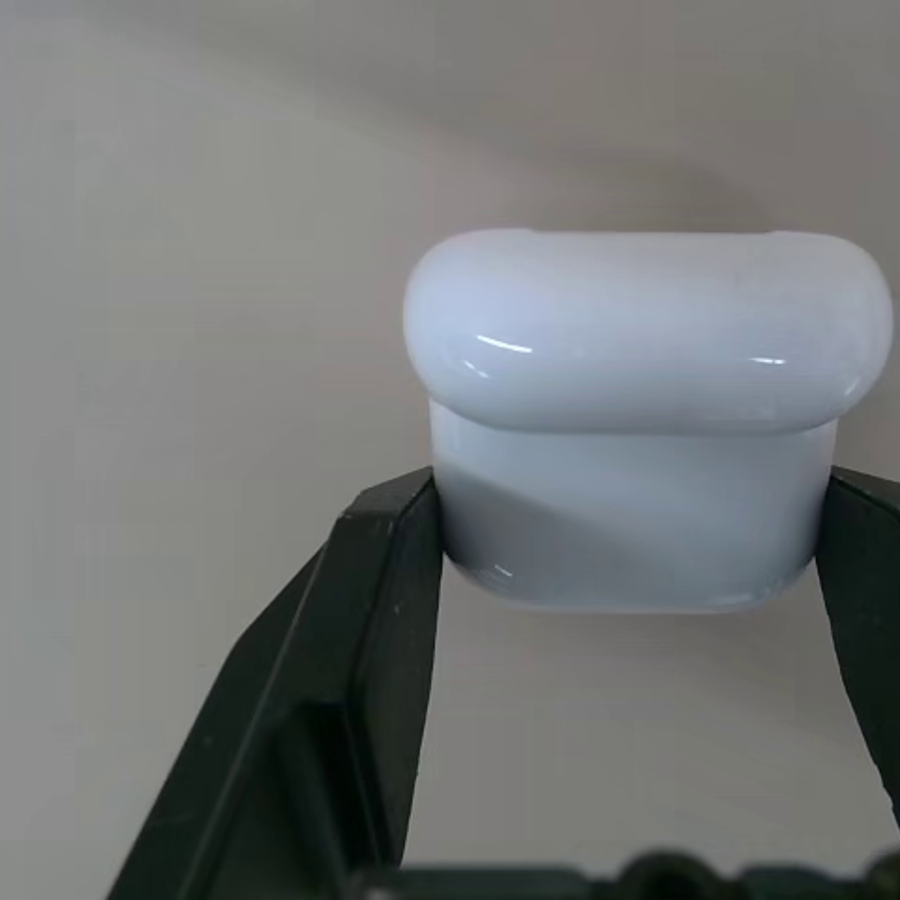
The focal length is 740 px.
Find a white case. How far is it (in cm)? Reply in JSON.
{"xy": [644, 413], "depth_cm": 7.6}
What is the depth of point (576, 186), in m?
0.104
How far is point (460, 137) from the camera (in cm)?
10.6
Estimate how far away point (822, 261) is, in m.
0.074
